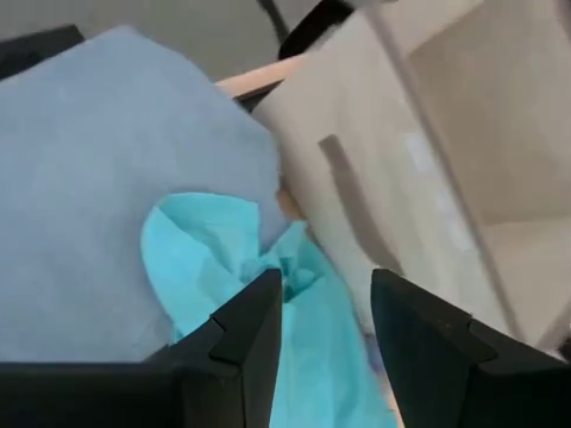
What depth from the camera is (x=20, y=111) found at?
0.955ft

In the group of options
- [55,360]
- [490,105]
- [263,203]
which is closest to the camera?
[55,360]

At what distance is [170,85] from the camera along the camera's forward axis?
1.108 ft

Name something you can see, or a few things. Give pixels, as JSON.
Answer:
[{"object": "teal shirt", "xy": [313, 327]}]

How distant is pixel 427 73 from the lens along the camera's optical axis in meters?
0.527

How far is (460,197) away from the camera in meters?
0.280

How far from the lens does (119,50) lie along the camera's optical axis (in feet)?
1.115

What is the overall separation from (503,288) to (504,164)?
0.940ft

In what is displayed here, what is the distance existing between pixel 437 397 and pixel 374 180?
274 mm

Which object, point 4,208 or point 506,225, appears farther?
point 506,225

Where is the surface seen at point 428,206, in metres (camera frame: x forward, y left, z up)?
(0.302, -0.113, 0.006)

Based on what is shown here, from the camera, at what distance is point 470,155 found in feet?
1.769

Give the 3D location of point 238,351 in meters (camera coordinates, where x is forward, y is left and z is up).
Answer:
(0.061, 0.007, -0.022)

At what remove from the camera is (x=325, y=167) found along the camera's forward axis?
1.184 feet

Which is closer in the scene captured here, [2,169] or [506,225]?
[2,169]

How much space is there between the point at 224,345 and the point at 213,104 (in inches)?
12.37

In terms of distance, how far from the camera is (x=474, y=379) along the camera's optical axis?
5.5cm
